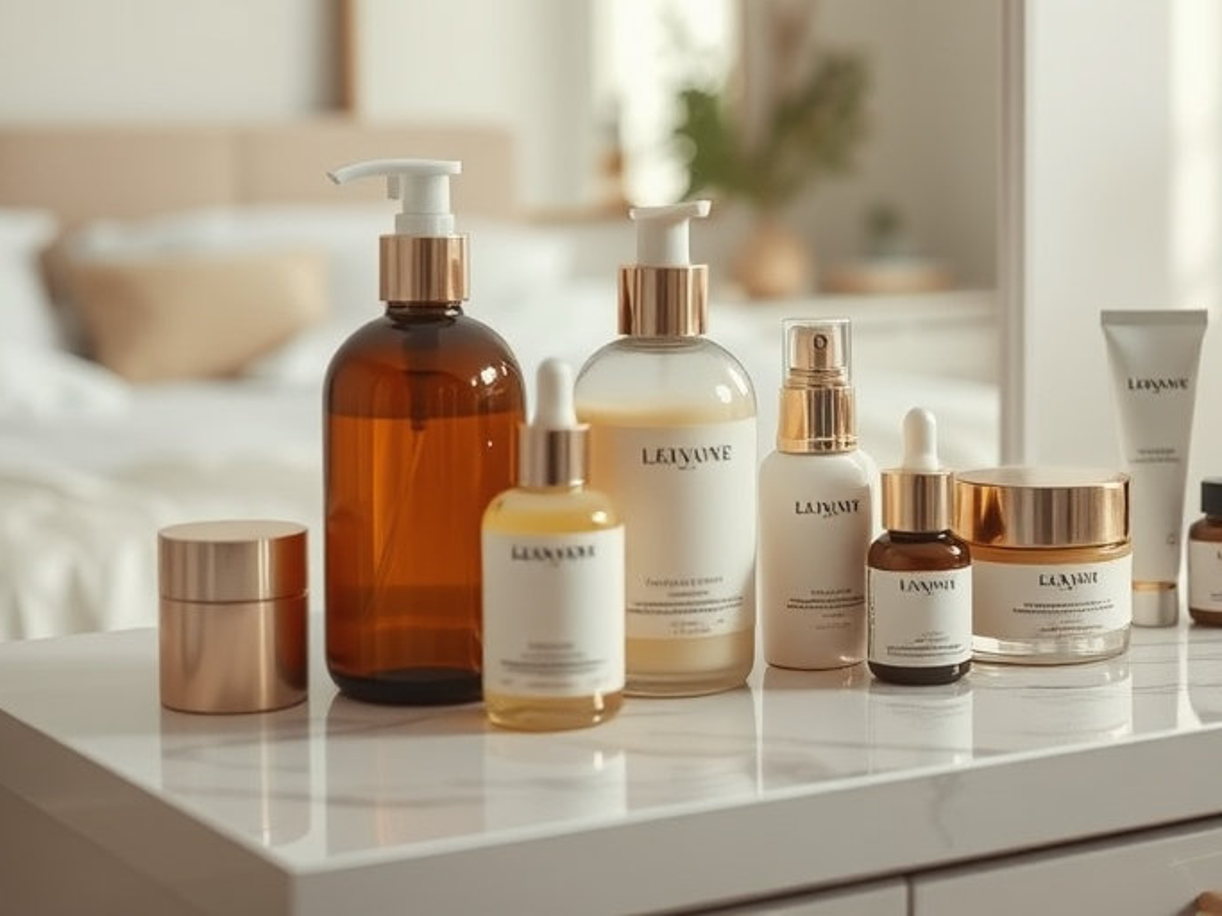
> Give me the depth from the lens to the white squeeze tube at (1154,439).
1.3 metres.
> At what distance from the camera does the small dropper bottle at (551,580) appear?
1.1 metres.
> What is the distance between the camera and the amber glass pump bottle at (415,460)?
1.2 metres.
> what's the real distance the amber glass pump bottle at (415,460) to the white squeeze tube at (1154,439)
0.3 metres.
